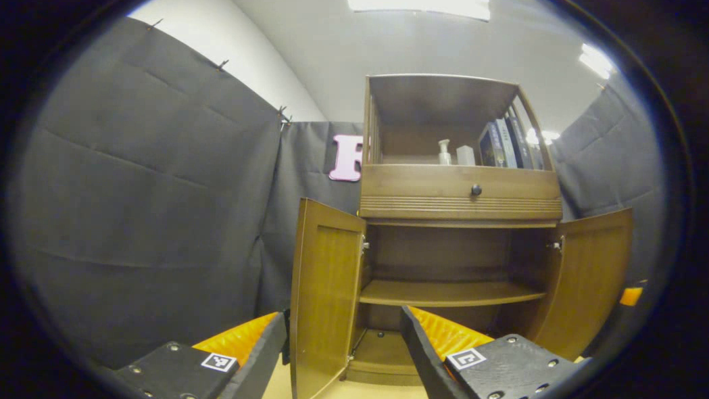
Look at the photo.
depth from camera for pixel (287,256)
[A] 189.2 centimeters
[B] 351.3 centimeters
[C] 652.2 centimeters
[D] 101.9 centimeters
[D] 101.9 centimeters

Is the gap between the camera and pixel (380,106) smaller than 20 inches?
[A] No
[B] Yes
[A] No

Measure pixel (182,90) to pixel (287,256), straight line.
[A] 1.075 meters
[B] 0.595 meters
[A] 1.075 meters

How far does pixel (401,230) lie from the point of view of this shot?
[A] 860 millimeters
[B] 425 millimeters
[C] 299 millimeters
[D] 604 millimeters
[A] 860 millimeters

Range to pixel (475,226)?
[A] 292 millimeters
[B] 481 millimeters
[B] 481 millimeters

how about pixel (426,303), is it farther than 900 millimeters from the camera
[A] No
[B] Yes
[A] No

